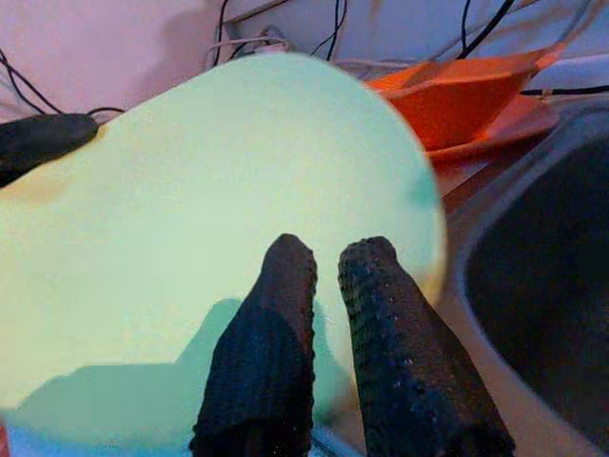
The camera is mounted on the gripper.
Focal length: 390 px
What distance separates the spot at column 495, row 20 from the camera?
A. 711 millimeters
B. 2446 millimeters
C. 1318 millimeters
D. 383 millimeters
D.
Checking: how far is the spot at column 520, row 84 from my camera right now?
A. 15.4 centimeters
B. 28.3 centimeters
B.
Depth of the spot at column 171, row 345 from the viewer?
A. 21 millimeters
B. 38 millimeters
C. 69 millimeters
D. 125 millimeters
D.
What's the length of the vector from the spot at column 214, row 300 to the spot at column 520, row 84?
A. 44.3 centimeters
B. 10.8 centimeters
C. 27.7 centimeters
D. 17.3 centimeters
C.
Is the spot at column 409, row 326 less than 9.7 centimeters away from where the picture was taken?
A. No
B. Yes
B.
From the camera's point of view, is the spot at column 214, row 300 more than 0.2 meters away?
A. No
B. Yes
A.
